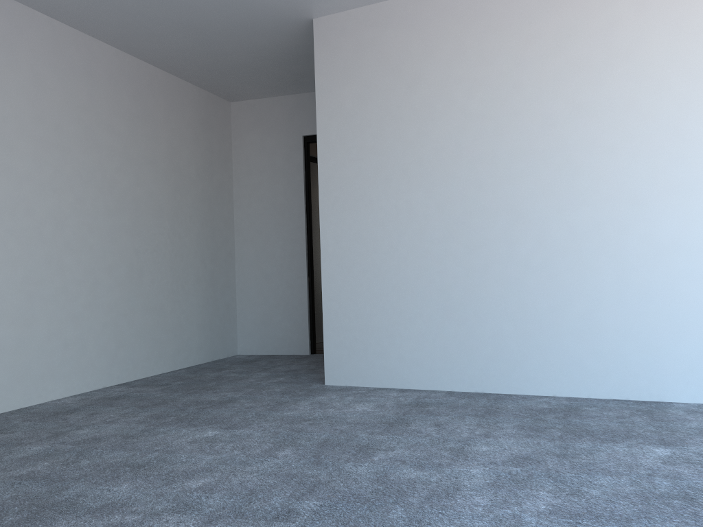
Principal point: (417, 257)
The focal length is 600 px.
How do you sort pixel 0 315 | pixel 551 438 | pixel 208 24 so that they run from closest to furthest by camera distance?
pixel 551 438
pixel 0 315
pixel 208 24

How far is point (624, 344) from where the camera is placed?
328 centimetres

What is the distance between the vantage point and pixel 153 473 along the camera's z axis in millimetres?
2289

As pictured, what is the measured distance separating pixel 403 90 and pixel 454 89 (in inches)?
13.9

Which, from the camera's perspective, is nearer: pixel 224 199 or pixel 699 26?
pixel 699 26

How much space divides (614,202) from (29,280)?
3.54 metres

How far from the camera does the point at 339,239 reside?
4034mm

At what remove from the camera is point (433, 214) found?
12.3 feet

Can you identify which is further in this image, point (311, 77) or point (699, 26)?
point (311, 77)

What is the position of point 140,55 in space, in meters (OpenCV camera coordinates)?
(-2.16, -1.57, 4.70)

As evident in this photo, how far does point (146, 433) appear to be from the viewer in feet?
9.58

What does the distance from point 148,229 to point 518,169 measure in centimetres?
301

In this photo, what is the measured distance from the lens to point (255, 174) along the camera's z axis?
19.4 feet

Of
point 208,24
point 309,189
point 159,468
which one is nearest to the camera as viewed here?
point 159,468

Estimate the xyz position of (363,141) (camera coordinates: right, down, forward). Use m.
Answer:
(-0.36, -0.77, 3.97)

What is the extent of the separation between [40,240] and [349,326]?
2023 millimetres

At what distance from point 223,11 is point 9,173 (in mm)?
1657

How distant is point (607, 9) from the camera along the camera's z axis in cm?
334

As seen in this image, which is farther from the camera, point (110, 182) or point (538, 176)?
point (110, 182)

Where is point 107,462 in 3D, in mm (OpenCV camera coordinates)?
(-1267, 835, 2463)

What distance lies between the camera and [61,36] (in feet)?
13.3

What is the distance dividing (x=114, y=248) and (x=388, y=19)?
2.57 meters

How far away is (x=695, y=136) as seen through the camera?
3.15 metres
